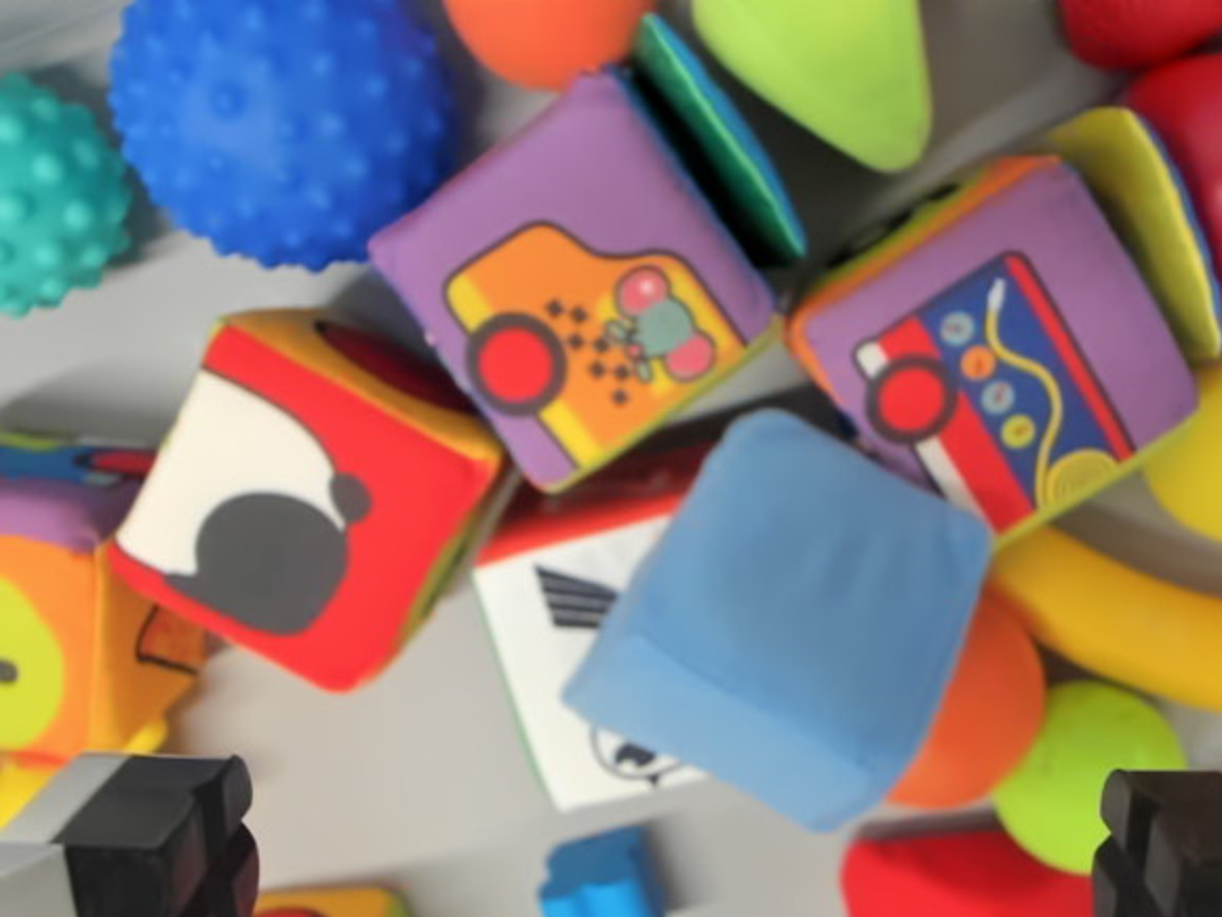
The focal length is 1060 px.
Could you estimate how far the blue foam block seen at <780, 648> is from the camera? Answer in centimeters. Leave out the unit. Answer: 24.4
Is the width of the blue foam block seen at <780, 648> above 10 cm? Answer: No.
